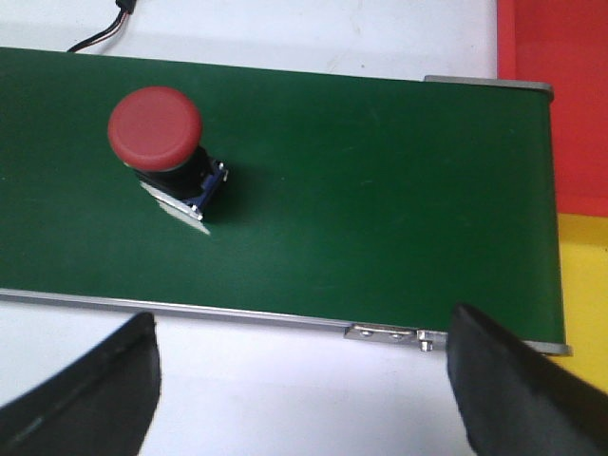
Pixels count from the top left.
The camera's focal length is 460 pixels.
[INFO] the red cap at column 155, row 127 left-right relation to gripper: left
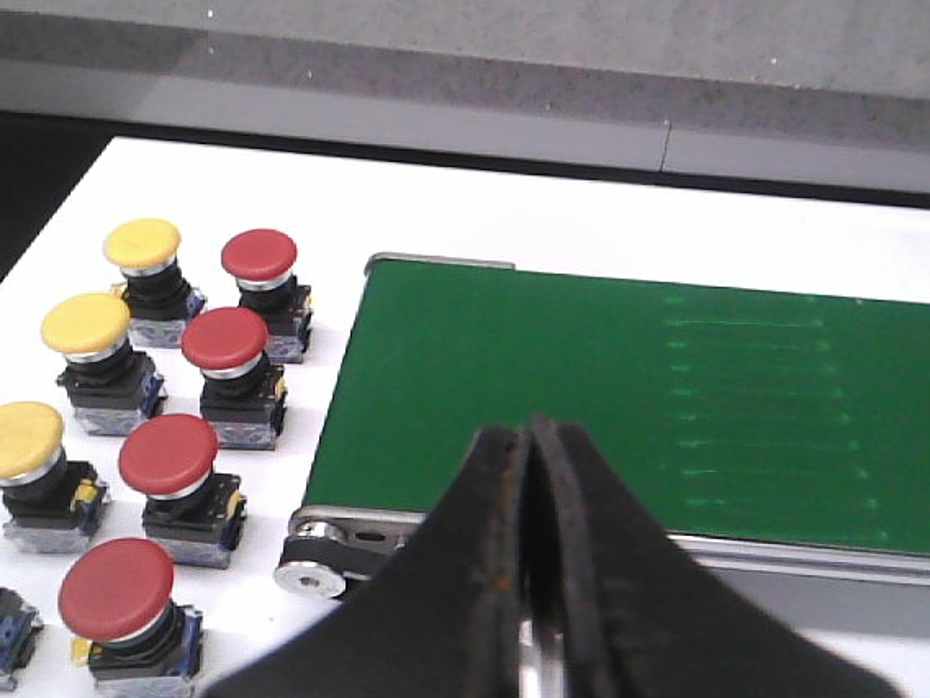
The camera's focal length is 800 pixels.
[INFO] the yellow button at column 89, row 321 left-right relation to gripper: left
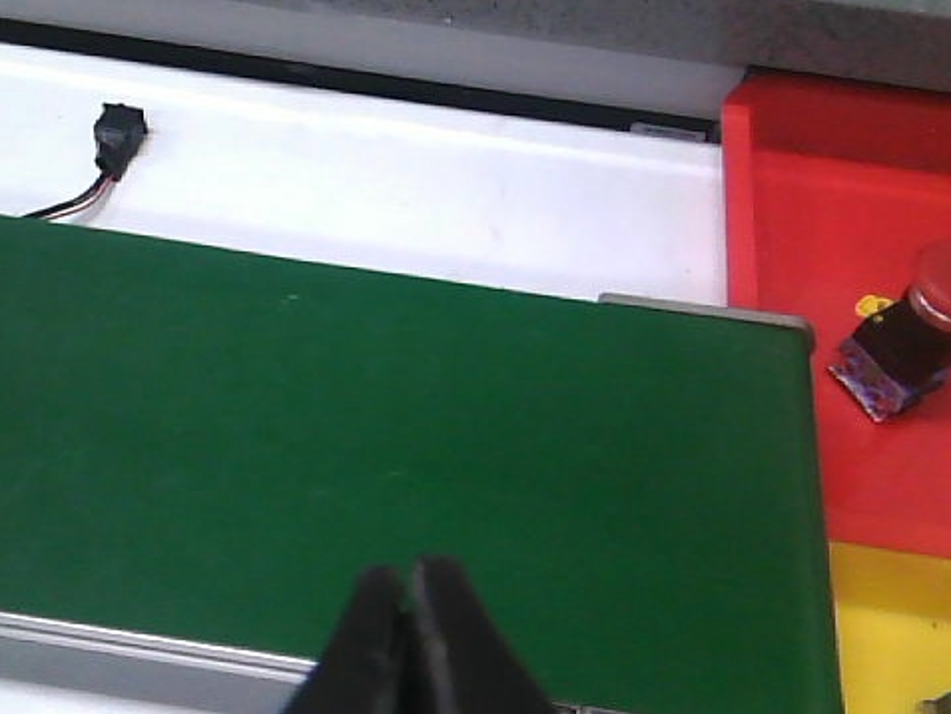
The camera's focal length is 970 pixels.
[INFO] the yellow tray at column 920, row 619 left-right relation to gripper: right
